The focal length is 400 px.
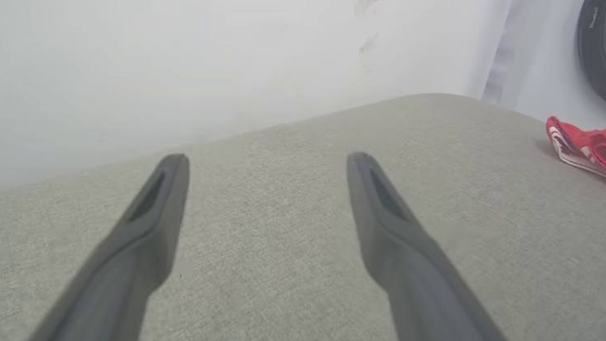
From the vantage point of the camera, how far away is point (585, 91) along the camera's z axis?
1022 millimetres

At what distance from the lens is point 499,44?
1103 millimetres

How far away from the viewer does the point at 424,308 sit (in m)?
0.07

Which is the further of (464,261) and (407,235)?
(464,261)

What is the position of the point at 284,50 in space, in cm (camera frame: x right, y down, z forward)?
(-3.0, -19.6, 63.6)

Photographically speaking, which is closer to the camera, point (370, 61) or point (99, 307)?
point (99, 307)

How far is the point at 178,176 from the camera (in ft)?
0.31

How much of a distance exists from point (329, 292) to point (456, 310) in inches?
6.72

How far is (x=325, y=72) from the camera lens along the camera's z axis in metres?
0.72

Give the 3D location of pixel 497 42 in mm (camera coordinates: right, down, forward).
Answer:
(532, -352, 1086)

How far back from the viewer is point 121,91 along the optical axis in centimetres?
49.9

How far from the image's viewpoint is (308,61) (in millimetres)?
678

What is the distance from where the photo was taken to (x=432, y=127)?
1.484 ft

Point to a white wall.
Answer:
(88, 2)

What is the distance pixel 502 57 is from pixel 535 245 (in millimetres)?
998

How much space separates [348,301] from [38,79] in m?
0.42

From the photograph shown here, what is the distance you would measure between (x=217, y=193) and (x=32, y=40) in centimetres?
30.0

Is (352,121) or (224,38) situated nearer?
(352,121)
